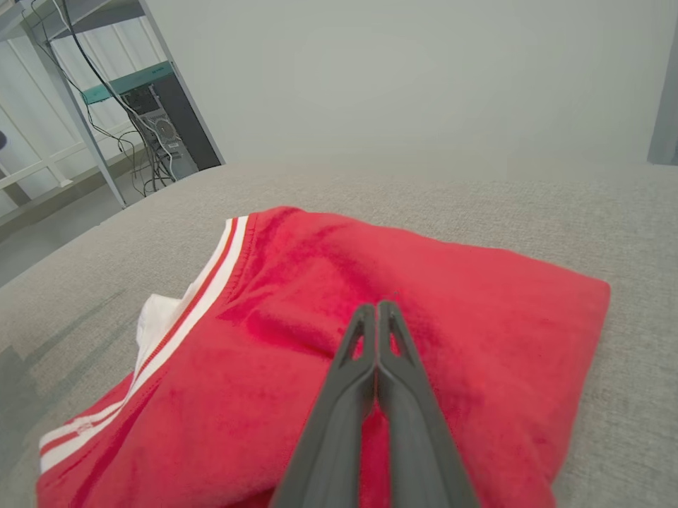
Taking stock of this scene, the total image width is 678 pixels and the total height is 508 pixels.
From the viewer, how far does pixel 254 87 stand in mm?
833

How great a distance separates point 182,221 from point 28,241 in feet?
6.272

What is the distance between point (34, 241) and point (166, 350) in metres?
2.145

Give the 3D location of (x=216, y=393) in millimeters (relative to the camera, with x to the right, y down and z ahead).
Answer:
(-43, 49, 123)

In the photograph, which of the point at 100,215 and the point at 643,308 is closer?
the point at 643,308

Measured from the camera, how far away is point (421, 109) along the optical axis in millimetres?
632

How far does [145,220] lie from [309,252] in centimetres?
35.8

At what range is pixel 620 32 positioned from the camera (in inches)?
16.55

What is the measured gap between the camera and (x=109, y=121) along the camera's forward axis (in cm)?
181.4

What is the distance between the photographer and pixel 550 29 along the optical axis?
463 mm

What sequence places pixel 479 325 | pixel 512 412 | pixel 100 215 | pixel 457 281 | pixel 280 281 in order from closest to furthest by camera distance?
pixel 512 412 < pixel 479 325 < pixel 457 281 < pixel 280 281 < pixel 100 215

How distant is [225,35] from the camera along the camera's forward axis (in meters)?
0.793

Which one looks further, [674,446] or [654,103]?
[654,103]

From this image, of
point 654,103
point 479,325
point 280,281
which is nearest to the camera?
point 479,325

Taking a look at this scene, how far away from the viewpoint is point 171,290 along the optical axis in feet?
0.930

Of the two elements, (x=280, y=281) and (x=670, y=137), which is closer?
(x=280, y=281)

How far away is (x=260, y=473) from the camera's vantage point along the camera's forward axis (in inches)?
3.94

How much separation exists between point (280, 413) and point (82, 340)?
23.2cm

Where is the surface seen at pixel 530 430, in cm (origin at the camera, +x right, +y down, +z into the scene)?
(5.2, 4.8, 8.6)

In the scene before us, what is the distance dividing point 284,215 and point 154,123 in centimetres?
141.8

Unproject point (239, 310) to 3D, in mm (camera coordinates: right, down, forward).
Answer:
(-46, 27, 166)

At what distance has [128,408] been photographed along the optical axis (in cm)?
14.2

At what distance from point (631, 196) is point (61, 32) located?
5.272 feet
